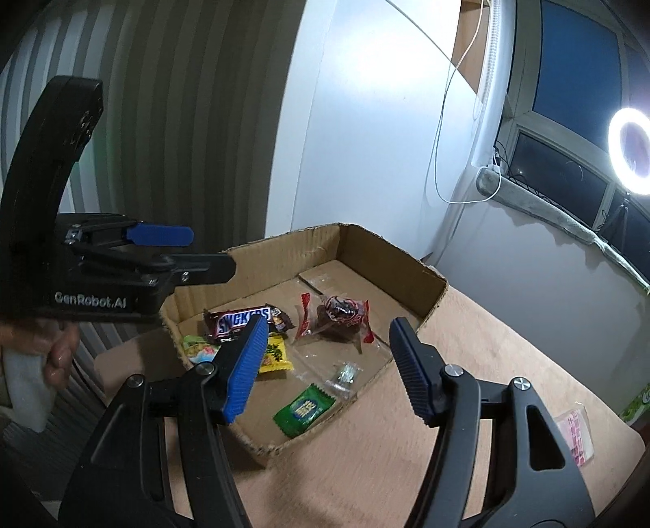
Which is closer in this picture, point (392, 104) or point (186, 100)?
point (186, 100)

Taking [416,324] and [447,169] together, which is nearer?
[416,324]

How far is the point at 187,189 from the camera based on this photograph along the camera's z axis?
0.292m

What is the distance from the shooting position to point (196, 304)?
0.215 metres

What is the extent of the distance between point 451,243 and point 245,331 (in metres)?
0.778

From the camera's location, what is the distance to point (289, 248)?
0.934 ft

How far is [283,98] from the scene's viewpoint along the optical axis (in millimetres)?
184

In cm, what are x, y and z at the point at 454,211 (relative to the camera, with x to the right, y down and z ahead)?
(39.8, -13.9, 69.0)

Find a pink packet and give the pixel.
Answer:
[576, 430]

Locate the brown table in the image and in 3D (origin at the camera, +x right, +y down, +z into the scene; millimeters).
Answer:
(384, 433), at (47, 142, 160)

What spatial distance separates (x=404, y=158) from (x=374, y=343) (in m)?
0.305

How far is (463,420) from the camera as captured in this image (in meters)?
0.049

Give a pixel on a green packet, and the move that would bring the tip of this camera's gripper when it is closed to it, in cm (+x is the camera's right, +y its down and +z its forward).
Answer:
(304,410), offset (-1.7, 7.8, 3.2)

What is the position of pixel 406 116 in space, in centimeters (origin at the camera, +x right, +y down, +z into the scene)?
(12.5, -21.8, 33.1)

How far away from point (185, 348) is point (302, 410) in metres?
0.100

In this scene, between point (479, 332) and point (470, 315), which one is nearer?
point (479, 332)

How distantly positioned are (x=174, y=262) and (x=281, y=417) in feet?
0.432

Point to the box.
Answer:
(406,259)

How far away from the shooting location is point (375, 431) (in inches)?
6.33

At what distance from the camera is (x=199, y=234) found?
340 millimetres

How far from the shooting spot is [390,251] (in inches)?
11.93
